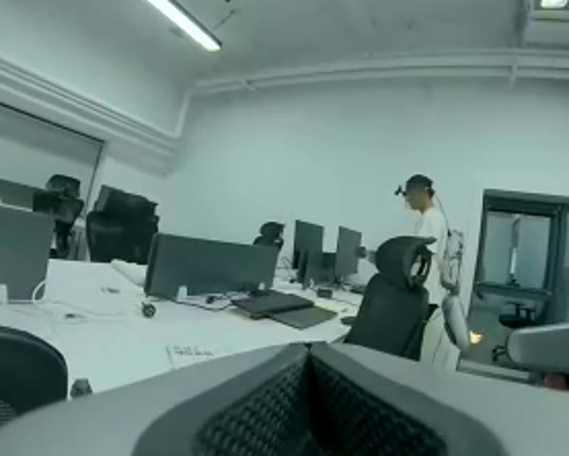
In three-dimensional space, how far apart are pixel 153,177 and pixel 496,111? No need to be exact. Straight line: 4.4 m.
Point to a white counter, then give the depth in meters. 118,339, 0.7 m
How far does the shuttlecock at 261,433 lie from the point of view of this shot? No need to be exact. I can't spot any shuttlecock.
